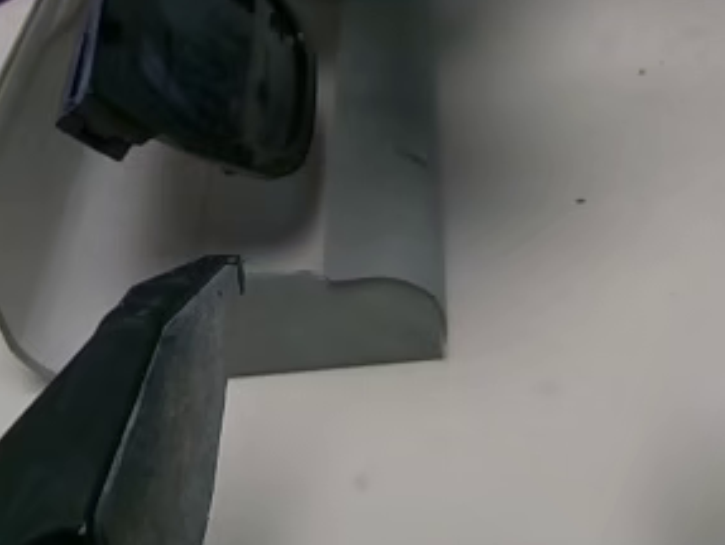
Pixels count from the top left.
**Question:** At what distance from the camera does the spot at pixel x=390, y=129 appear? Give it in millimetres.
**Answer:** 211 millimetres

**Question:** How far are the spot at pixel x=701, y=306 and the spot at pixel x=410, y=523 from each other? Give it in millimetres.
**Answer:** 71 millimetres

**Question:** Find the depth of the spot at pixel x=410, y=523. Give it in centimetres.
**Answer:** 17.6 centimetres

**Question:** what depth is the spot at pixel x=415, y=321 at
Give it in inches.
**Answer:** 7.6 inches

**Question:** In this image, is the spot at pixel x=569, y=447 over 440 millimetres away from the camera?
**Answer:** no

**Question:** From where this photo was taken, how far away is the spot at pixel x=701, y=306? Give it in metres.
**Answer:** 0.195 metres

